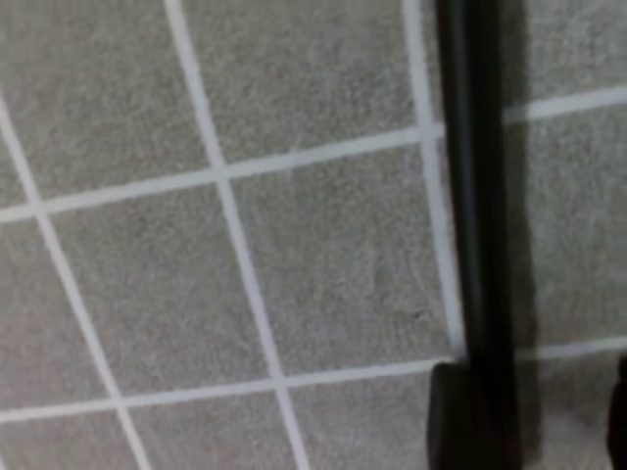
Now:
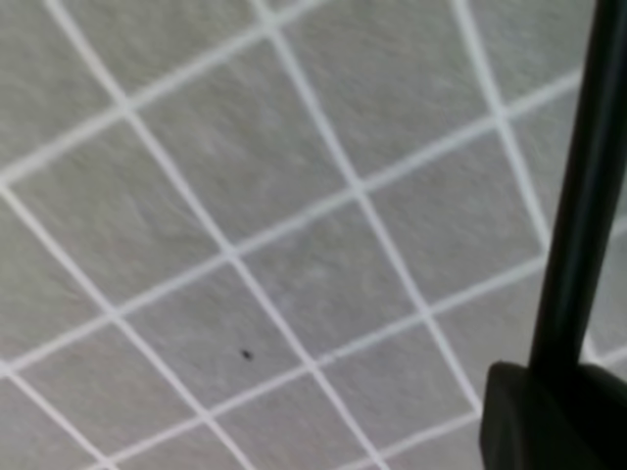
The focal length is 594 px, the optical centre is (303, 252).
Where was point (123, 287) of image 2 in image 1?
[308, 353]
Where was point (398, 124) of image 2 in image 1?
out of view
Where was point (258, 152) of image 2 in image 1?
[570, 248]
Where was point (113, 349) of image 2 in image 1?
[255, 422]
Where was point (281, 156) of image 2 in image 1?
[598, 263]
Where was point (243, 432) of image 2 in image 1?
out of view
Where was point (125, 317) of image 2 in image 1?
[291, 390]
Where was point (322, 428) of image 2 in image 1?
out of view
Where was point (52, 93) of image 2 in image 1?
[351, 90]
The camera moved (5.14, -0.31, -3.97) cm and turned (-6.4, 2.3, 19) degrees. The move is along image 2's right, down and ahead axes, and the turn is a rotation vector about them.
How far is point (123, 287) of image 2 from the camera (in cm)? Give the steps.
In image 1: (308, 353)
Lens distortion: small
With the camera's turn undone = (308, 353) rotated by (6.4, -2.3, -19) degrees = (306, 284)
Disparity in x = 306 - 123 = 183 px
Pixels from centre = 306 - 303 = 3 px
Depth = (focal length * move right - pixels from centre * move ahead) / disparity = (594 * 5.14 - 3 * (-3.97)) / 183 = (3053.16 - (-11.91)) / 183 = 3065.07 / 183 = 16.7 cm
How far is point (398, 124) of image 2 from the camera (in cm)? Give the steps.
In image 1: out of view, so can't triangulate
Depth: about 15.0 cm
